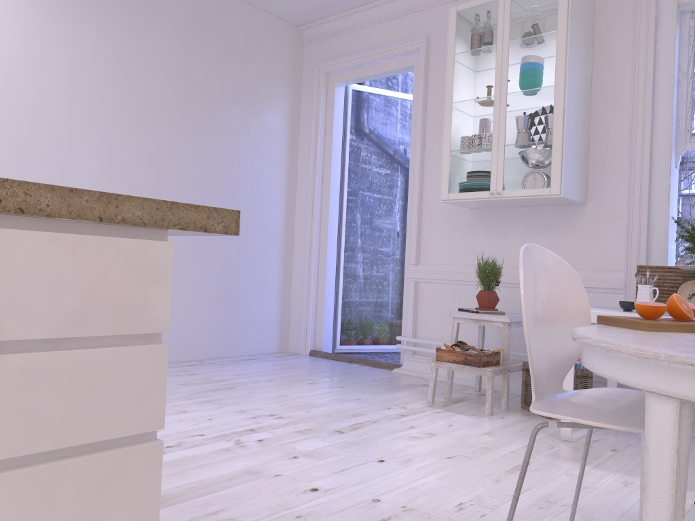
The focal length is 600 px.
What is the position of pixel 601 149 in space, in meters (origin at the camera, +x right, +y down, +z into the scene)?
(1.56, -0.68, 3.70)

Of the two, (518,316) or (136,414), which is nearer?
(136,414)

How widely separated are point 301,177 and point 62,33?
7.29ft

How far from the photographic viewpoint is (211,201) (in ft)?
15.6

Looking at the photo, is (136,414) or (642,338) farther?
(642,338)

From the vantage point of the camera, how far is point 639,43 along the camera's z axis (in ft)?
11.7

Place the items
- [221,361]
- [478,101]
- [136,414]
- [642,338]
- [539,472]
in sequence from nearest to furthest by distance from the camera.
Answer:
[136,414] < [642,338] < [539,472] < [478,101] < [221,361]

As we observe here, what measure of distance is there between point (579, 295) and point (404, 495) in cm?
89

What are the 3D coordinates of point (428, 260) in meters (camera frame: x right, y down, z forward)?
(0.60, 0.00, 4.49)

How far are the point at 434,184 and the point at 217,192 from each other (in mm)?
1711

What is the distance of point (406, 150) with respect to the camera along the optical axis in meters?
5.66

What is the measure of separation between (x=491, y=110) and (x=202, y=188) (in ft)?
7.43

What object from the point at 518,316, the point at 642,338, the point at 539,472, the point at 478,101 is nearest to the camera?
the point at 642,338

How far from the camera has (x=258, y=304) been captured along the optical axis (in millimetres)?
5154

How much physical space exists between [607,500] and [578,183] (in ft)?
6.85

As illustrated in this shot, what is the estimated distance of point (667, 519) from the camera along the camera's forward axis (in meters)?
1.05

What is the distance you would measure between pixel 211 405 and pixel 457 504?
1636 millimetres

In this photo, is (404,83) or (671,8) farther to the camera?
(404,83)

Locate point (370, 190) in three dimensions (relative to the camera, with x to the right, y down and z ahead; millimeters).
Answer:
(208, -643, 5510)

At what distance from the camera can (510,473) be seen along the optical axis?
2.31 m

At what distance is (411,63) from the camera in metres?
4.73

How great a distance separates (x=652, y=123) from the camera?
3.55 metres

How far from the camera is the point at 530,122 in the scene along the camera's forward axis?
359 centimetres
